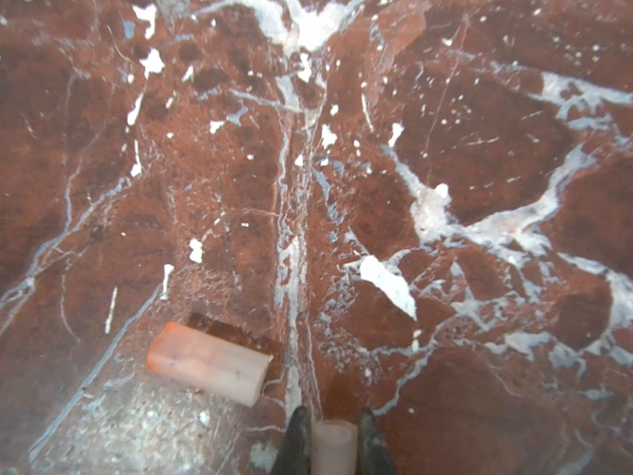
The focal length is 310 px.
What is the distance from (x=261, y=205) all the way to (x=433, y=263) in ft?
0.23

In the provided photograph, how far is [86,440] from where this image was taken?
10.8 centimetres

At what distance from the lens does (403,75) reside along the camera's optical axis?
0.14m

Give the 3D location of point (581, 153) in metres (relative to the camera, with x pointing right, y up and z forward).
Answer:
(0.110, 0.033, 0.126)

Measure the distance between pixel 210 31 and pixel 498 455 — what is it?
7.65 inches

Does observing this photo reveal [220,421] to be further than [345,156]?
No

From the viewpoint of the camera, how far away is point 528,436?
10.4 centimetres

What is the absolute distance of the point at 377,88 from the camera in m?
0.14

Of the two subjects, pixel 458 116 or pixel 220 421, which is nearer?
pixel 220 421

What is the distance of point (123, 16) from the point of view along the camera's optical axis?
0.476 feet

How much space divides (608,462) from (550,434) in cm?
2.1

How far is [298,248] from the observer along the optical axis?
12.1 centimetres

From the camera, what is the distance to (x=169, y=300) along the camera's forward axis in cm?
11.8

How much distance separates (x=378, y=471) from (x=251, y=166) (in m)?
0.10

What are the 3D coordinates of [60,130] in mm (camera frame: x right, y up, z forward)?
(-105, 41, 134)

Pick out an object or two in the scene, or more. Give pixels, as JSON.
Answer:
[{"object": "cap", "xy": [332, 459]}]

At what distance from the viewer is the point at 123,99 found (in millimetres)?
136
